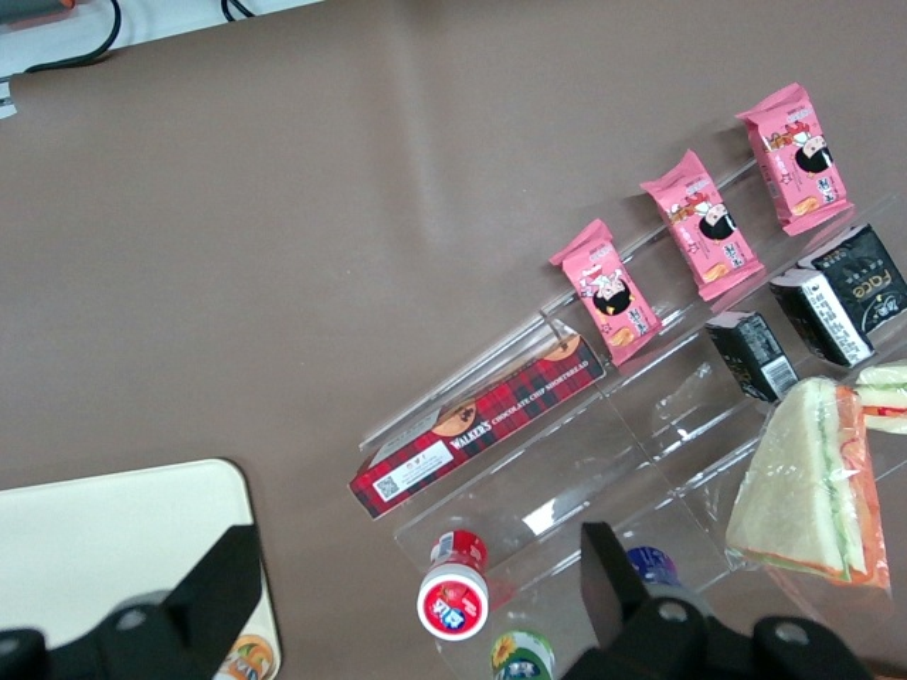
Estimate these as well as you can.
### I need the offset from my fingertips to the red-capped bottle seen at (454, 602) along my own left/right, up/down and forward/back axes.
Right: 0.004 metres, down: 0.178 metres and forward: 0.238 metres.

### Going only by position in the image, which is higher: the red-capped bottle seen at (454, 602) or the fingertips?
The fingertips.

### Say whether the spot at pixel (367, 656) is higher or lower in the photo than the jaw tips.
Lower.

